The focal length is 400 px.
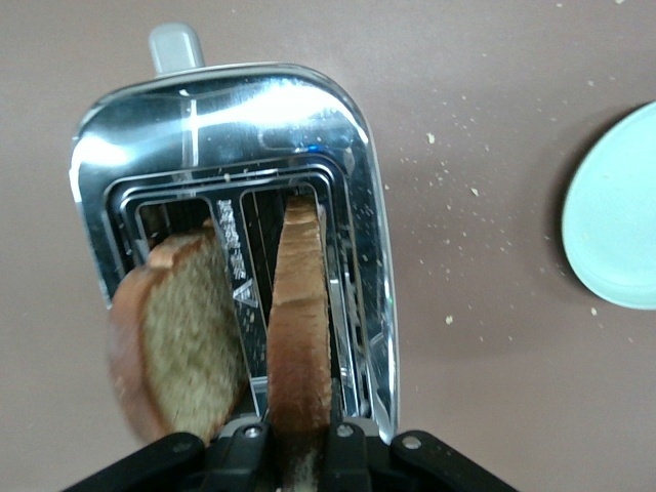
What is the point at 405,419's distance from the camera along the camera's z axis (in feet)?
1.495

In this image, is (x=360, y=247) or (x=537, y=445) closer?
(x=360, y=247)

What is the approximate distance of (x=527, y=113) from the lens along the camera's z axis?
1.149 feet

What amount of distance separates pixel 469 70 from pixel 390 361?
0.260 m

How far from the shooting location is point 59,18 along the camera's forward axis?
326 millimetres

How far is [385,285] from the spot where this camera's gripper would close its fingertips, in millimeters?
73

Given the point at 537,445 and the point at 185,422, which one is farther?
the point at 537,445

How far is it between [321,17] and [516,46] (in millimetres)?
166

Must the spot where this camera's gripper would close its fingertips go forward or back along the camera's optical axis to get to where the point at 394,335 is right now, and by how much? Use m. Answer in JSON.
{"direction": "forward", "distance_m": 0.057}

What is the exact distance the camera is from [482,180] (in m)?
0.369

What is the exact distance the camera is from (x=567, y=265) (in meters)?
0.396

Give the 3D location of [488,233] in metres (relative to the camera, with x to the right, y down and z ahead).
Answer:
(0.153, -0.017, 0.385)

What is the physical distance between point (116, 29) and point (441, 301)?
0.385 m

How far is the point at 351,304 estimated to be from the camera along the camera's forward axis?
0.208 m

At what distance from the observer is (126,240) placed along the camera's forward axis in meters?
0.200

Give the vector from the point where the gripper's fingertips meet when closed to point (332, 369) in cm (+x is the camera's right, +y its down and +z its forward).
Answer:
(1.1, 0.5, 6.0)

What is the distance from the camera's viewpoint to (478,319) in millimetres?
415

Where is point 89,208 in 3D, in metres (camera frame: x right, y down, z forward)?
(-0.118, -0.020, 0.192)

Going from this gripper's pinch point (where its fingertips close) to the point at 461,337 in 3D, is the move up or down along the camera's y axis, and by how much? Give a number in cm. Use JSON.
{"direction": "down", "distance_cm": 3.1}

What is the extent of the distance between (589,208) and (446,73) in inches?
7.33

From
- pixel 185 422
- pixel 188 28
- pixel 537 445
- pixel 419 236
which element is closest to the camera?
pixel 185 422

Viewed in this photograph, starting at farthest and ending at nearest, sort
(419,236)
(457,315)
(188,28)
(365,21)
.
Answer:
(457,315), (419,236), (365,21), (188,28)

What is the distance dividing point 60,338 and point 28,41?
28.7 cm

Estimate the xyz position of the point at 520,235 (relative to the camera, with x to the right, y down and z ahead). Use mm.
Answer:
(184, -15, 386)

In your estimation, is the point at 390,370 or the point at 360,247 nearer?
the point at 360,247

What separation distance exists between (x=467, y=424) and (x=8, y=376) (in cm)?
52.1

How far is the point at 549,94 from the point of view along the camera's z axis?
34.5cm
